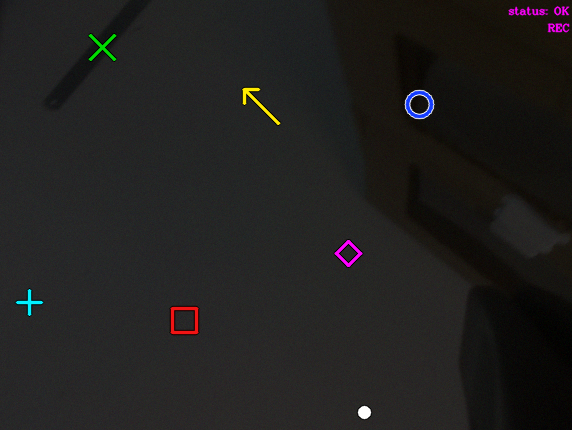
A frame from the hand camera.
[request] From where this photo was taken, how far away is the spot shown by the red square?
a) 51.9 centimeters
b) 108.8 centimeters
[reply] a
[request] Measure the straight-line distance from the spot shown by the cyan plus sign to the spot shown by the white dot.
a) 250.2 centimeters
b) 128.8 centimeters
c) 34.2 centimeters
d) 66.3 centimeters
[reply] c
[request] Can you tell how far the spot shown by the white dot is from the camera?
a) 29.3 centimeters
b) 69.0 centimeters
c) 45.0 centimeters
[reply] c
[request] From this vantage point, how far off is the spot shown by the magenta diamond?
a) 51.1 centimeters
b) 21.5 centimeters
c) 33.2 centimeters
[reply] a
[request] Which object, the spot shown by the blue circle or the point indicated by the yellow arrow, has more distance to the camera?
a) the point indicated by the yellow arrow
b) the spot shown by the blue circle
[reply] a
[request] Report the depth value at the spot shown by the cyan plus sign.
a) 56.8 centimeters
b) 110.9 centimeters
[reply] a
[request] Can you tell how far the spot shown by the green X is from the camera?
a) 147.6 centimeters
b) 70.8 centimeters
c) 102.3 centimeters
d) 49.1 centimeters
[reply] b
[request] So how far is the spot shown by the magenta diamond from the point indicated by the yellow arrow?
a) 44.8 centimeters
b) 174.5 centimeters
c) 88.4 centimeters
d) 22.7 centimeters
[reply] d
